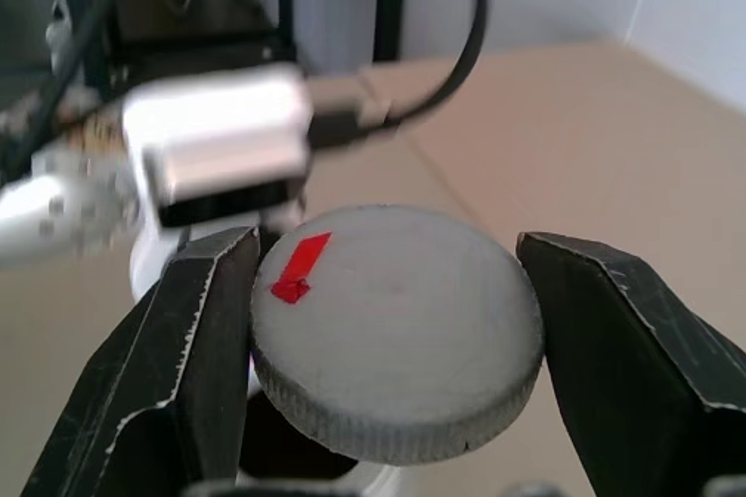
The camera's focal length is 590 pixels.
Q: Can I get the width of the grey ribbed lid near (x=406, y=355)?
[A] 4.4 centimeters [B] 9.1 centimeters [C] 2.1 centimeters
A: A
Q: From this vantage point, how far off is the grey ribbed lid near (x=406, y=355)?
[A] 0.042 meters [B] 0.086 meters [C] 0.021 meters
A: B
